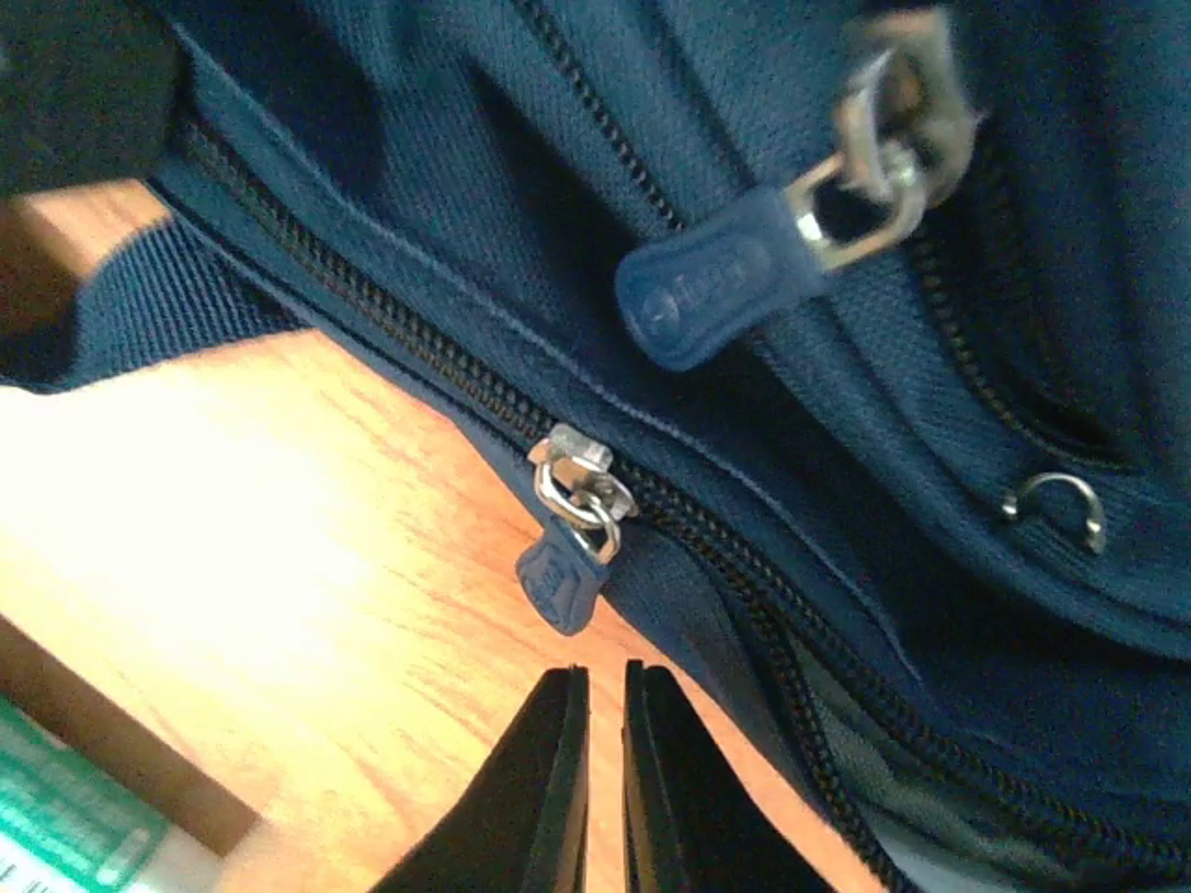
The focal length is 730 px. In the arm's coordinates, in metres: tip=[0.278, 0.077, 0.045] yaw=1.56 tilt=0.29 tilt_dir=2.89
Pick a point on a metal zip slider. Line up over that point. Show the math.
Metal zip slider: at (564, 568)
Spot straight below the gripper: (592, 605)
Offset right in the image ≈ -0.005 m
Offset up in the image ≈ 0.017 m
Image right, in the arm's axes = (cos(yaw), sin(yaw)) = (cos(1.56), sin(1.56)) = (0.011, 1.000)
Image up, in the arm's axes = (-sin(yaw), cos(yaw)) = (-1.000, 0.011)
Move = offset right × image right + offset up × image up = -0.005 × (0.011, 1.000) + 0.017 × (-1.000, 0.011) = (-0.017, -0.005) m
New position = tip + move = (0.278, 0.077) + (-0.017, -0.005) = (0.261, 0.072) m
Distance to move = √((-0.017)² + (-0.005)²) = 0.018 m
Already lined up (within 0.02 m)? 0.018 < 0.02, so yes
